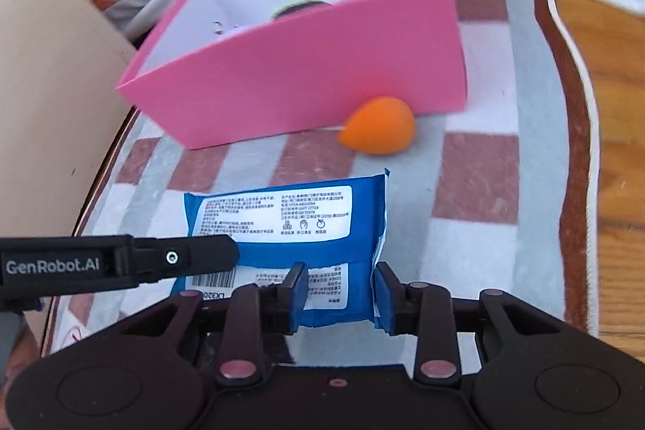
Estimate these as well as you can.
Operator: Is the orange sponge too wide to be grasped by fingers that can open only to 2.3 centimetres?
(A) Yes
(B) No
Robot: A
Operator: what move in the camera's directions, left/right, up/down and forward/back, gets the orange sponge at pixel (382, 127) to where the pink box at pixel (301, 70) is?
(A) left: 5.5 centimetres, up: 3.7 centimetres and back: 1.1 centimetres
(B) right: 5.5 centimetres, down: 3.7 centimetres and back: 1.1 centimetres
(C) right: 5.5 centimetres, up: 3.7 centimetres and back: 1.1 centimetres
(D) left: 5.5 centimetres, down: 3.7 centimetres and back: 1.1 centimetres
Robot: A
